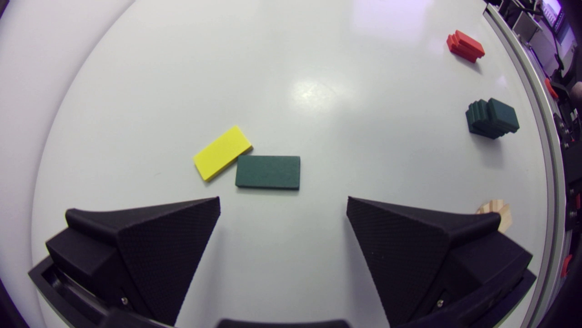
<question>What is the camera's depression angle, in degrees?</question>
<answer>73</answer>
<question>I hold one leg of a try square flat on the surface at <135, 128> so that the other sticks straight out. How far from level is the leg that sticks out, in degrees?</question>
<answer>90</answer>
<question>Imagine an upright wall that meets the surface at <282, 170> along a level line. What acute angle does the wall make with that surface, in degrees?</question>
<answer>89</answer>
